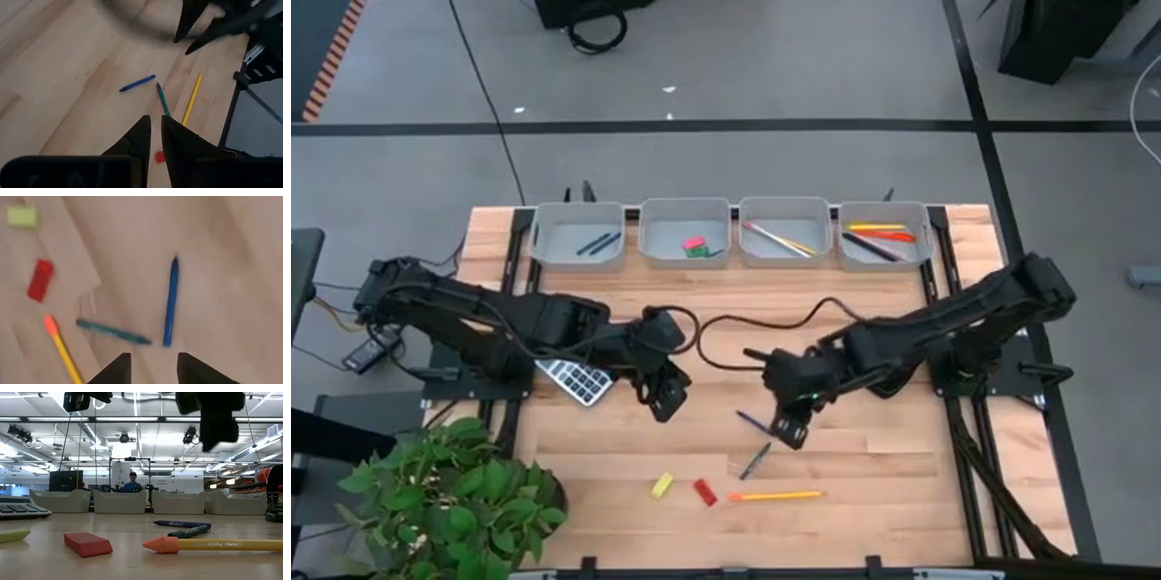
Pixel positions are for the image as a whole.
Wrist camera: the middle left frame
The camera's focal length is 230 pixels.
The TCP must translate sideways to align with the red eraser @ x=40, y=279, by 4.9 inches to the left.
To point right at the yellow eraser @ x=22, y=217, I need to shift 5.9 inches to the left and 3.0 inches up.
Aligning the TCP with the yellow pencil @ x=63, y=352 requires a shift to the left.
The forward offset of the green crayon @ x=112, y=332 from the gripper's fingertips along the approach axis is 5.2 inches.
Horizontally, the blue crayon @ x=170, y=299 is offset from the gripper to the right.
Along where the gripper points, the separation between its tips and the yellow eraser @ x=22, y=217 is 8.3 inches.
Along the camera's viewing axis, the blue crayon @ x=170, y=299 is 8.9 inches out.
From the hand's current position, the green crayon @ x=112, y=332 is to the left.
